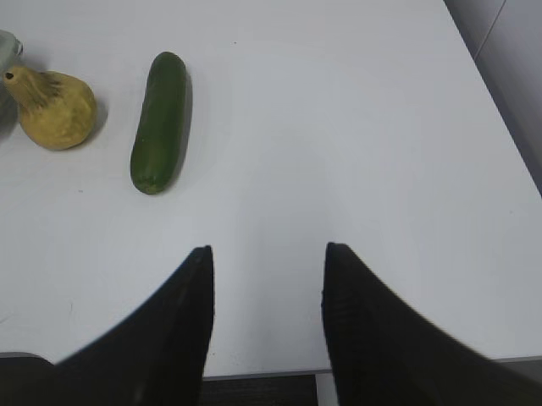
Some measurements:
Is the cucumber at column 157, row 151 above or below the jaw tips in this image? Above.
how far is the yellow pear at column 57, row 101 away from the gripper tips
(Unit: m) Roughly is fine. About 0.35 metres.
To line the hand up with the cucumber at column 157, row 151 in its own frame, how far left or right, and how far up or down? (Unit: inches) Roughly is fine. 4 inches to the left; 2 inches down.
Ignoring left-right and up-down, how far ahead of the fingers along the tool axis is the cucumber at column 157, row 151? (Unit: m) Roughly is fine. About 0.26 metres.
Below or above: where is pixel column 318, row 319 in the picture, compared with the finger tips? Below.
